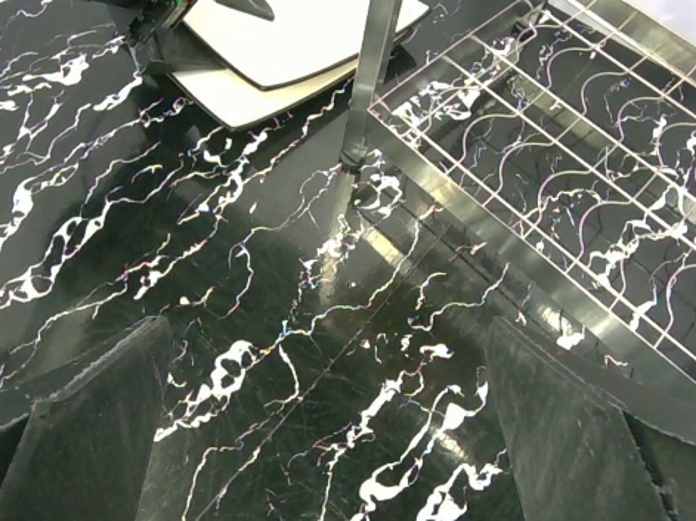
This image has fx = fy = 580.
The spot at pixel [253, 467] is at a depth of 37.6 centimetres.
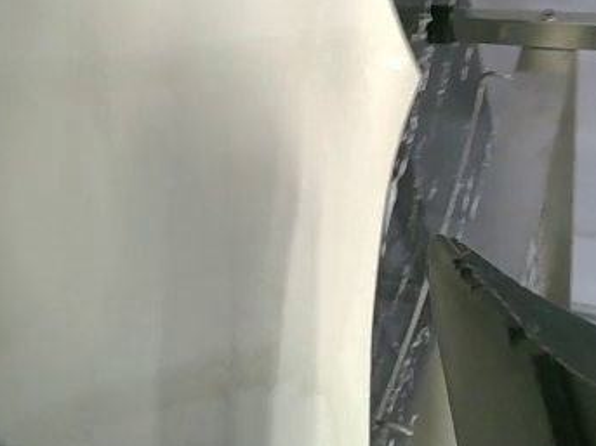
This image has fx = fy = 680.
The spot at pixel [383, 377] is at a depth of 40.0 centimetres.
